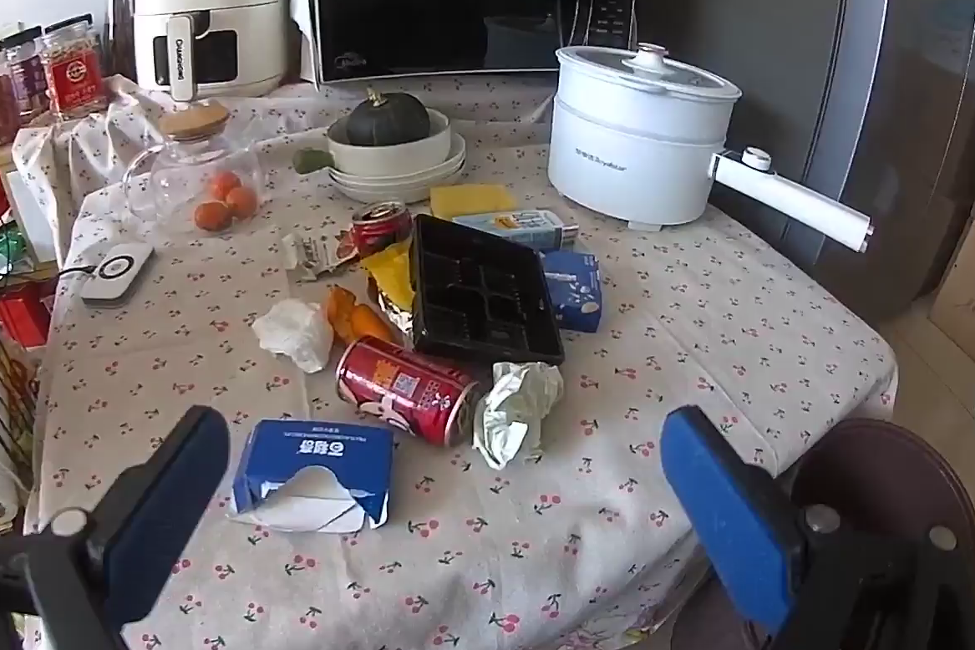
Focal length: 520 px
If this photo were rotated 90 degrees counterclockwise, would the air fryer be above or below the squash?
below

When handing tools across in bottom-to-top image order, which of the white tissue wad or the air fryer passes over last?
the air fryer

If a ripple spread out evenly in all directions from the camera, which object would it pass first, the air fryer or the crumpled pale wrapper?
the crumpled pale wrapper

Would sliding the squash a little leftward in the image bring it nearer to the air fryer?
yes

If the white tissue wad were pushed straight away from the crumpled pale wrapper, which way would it move from the camera's view, left or right?
left

A scanner reads this picture one horizontal line at a time, beginning with the bottom line. Which of the crumpled pale wrapper or the air fryer does it reach first?
the crumpled pale wrapper

